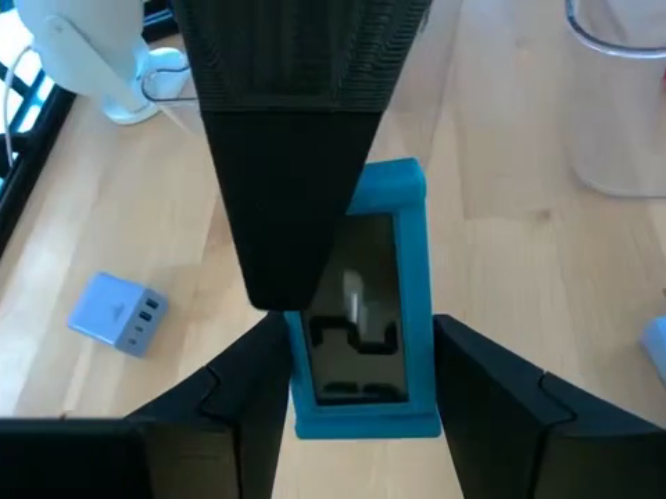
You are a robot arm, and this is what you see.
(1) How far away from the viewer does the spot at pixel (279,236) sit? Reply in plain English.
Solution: Measured from the camera, the spot at pixel (279,236) is 7.7 cm away.
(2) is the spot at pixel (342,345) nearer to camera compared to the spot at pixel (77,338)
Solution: yes
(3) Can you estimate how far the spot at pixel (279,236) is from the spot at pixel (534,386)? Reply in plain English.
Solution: The vector from the spot at pixel (534,386) to the spot at pixel (279,236) has a length of 4.7 cm.
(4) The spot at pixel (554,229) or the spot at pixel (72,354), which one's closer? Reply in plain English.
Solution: Checking the spot at pixel (72,354) against the spot at pixel (554,229), the one with less depth is the spot at pixel (554,229).
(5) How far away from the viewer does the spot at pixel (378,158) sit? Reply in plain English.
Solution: The spot at pixel (378,158) appears at a camera distance of 32.3 cm.
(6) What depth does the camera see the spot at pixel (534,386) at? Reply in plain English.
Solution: Along the camera's viewing axis, the spot at pixel (534,386) is 7.0 cm out.
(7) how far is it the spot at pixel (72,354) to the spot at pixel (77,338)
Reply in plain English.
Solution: The vector from the spot at pixel (72,354) to the spot at pixel (77,338) has a length of 1.2 cm.
